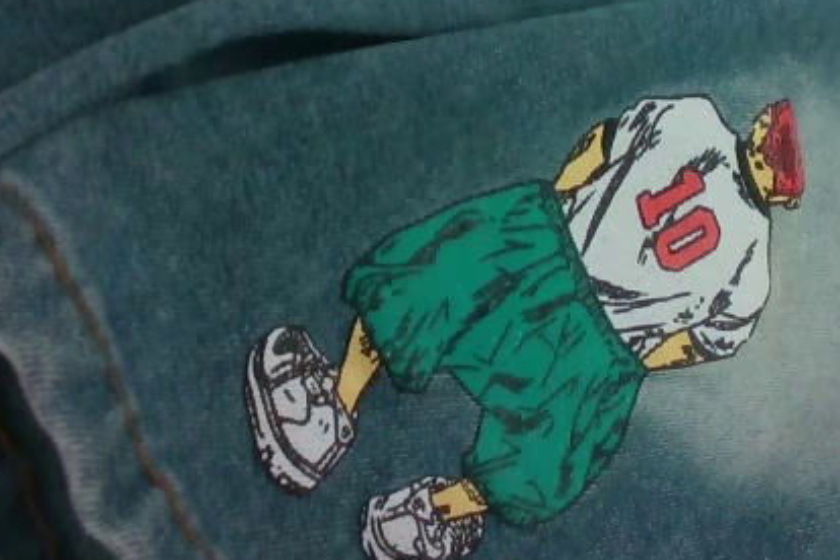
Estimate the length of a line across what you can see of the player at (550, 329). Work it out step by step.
Real span ≈ 5.6 cm
Edge pixels: (478, 195), (615, 449)
Apparent span = √((615 - 478)² + (449 - 195)²) = 289 px
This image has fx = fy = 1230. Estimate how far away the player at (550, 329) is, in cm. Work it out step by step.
Depth = focal length × real span / apparent span = 1230 × 5.6 / 289 = 23.8 cm
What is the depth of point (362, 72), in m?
0.225
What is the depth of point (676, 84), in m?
0.280
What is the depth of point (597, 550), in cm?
22.7
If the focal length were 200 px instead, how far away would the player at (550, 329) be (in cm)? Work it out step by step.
Depth = focal length × real span / apparent span = 200 × 5.6 / 289 = 3.9 cm
